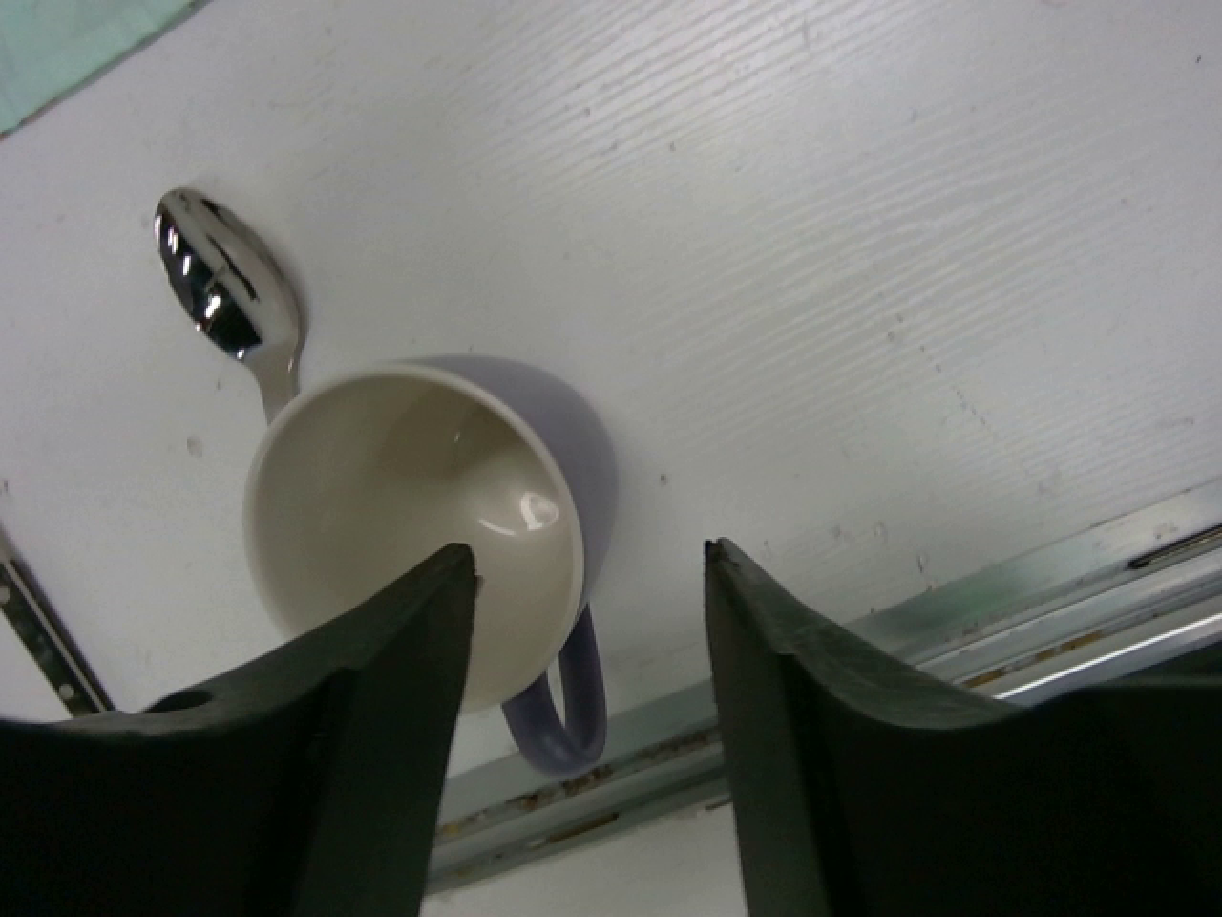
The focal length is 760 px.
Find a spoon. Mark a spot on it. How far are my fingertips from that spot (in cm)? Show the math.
Where the fingertips would meet: pixel (588, 562), depth ≈ 14.9 cm
Spoon: pixel (222, 272), depth ≈ 24.9 cm
Ahead = object depth − fingertip depth = 24.9 − 14.9 = 10.0 cm
Right of the fingertips ≈ -12.5 cm
Down from the fingertips ≈ -8.3 cm
Distance = √(ahead² + right² + down²) = √(10.0² + (-12.5)² + (-8.3)²) = 18.0 cm
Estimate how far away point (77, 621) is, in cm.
31.0
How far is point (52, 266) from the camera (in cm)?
28.1
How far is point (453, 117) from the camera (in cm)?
25.1
